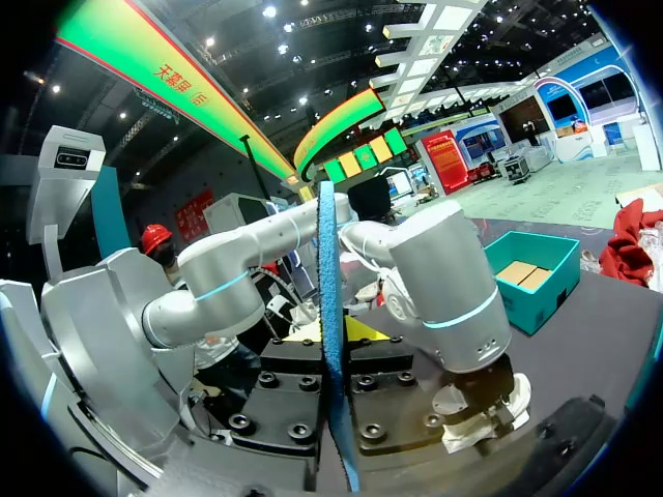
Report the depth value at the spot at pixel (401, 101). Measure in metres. 7.280 m
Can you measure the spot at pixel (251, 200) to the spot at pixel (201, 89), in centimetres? 347.1 cm
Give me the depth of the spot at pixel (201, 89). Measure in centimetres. 373.3 cm
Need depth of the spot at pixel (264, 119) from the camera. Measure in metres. 6.333 m
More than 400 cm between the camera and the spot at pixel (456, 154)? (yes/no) yes
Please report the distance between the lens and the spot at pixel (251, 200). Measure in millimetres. 5814 mm
